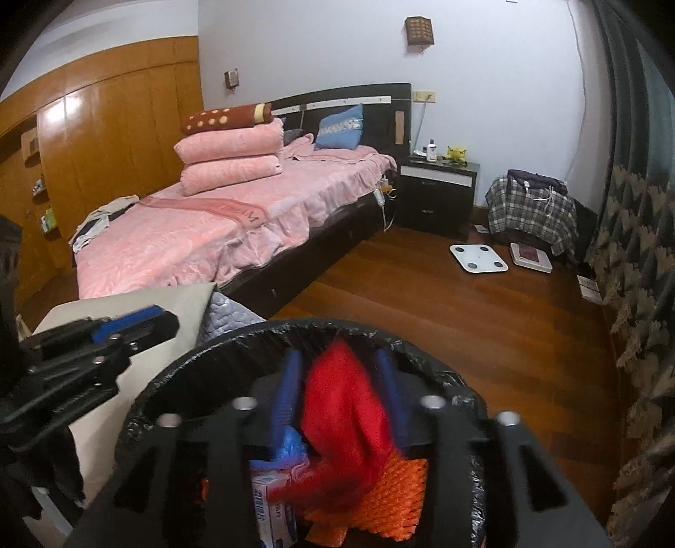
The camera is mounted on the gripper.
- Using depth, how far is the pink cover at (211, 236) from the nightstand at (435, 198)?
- It comes to 129 cm.
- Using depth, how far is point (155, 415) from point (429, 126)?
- It comes to 204 cm.
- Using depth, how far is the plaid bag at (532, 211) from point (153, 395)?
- It comes to 179 cm.
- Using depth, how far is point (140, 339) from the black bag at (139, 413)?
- It comes to 15 cm.
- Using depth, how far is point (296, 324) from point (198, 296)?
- It comes to 23 cm.
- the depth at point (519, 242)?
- I'd say 137 cm.
